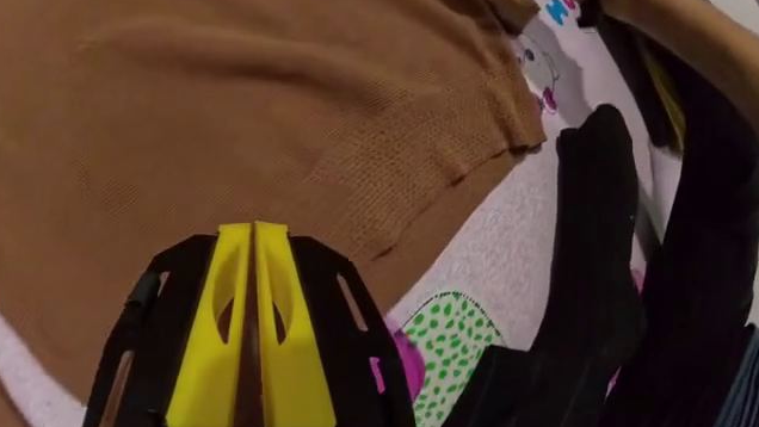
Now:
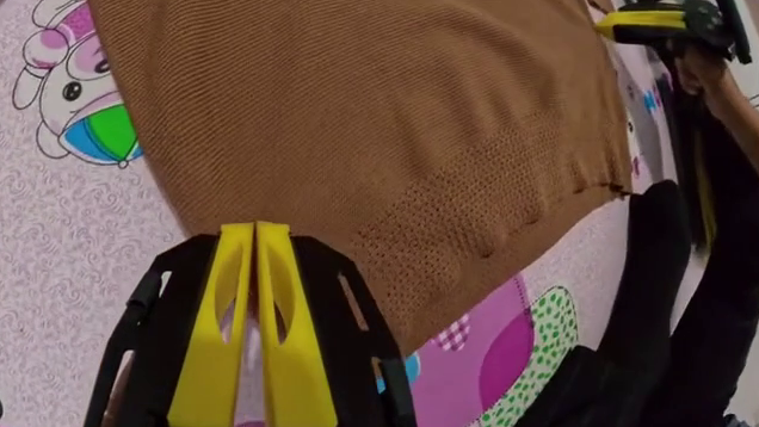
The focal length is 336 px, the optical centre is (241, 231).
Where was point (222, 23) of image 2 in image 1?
[7, 183]
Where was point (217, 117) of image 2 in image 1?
[23, 266]
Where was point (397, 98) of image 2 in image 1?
[158, 192]
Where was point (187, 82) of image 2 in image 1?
out of view
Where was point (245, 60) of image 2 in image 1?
[28, 211]
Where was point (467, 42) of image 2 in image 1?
[235, 87]
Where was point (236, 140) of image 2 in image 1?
[39, 281]
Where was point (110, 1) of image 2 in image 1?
out of view
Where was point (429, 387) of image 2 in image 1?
out of view
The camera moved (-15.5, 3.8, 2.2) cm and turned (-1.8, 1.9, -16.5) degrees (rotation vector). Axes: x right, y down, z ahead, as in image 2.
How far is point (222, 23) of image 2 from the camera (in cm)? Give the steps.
In image 1: (7, 183)
Lens distortion: too large to triangulate
Depth ≈ 18.9 cm
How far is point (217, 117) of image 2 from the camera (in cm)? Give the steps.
In image 1: (23, 266)
Lens distortion: too large to triangulate
Depth ≈ 19.1 cm
